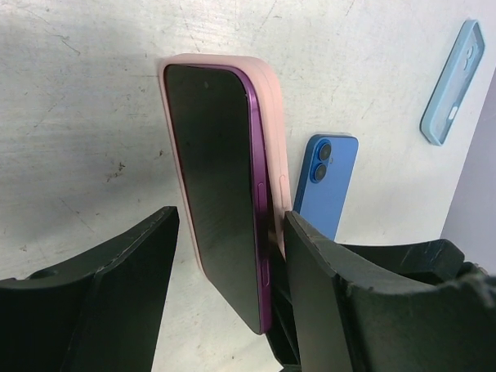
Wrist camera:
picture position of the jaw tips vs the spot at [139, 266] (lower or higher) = higher
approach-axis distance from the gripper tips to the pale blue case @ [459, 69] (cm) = 28.7
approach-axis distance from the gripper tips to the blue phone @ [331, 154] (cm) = 11.4
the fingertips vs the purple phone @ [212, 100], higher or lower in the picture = lower
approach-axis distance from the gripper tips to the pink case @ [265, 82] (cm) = 2.3
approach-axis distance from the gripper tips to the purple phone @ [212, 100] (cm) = 3.0
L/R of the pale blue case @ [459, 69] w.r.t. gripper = right
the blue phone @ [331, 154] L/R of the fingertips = right
